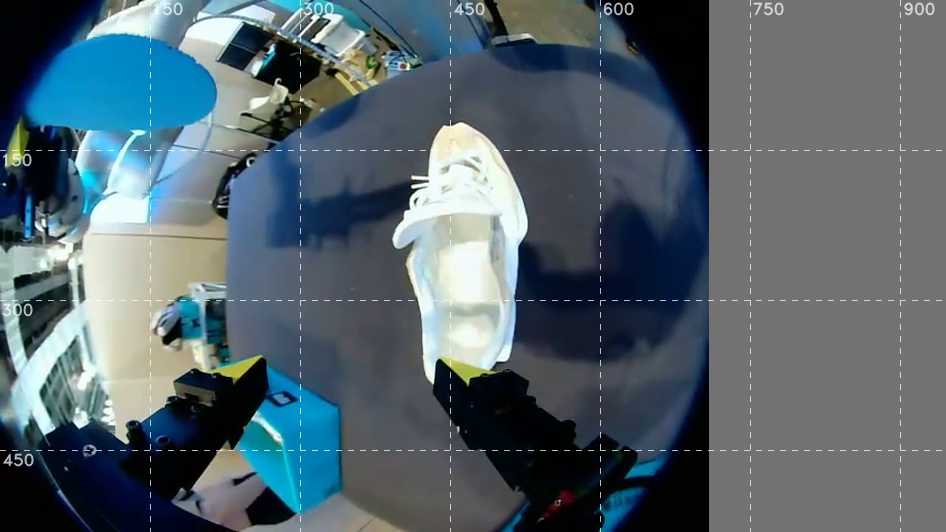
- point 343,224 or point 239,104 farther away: Point 239,104.
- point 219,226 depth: 199.2 centimeters.
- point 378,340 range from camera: 35.5 centimeters.
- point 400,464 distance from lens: 31.0 centimeters.
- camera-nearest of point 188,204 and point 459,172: Point 459,172.
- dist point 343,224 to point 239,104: 226.1 centimeters.
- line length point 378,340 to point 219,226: 217.7 centimeters.
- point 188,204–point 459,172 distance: 224.8 centimeters.
